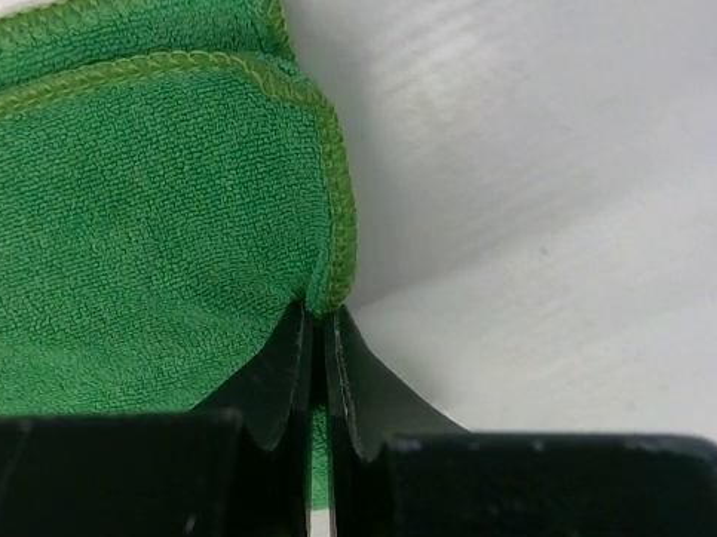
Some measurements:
Prompt: What's the distance from my viewpoint to the surface at [527, 341], in cm?
Response: About 16.9 cm

Prompt: What's the distance from my viewpoint to the surface at [94, 86], in cm?
Response: About 11.2 cm

Prompt: What's the distance from my viewpoint to the surface at [48, 36], in cm?
Response: About 10.8 cm

Prompt: What's the distance from my viewpoint to the surface at [193, 104], in cm?
Response: About 11.7 cm

Prompt: What's the distance from my viewpoint to the surface at [122, 306], in cm?
Response: About 14.0 cm

Prompt: What's the distance from my viewpoint to the surface at [71, 114], in cm?
Response: About 11.5 cm

Prompt: I want to know how far the surface at [668, 58] is from the camera. Report lengths in cm.
Response: About 12.6 cm

